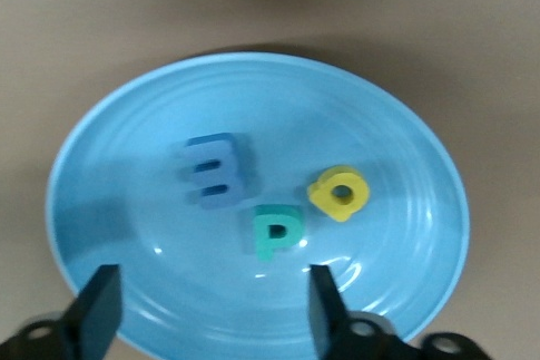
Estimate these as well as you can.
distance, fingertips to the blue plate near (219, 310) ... 90 millimetres
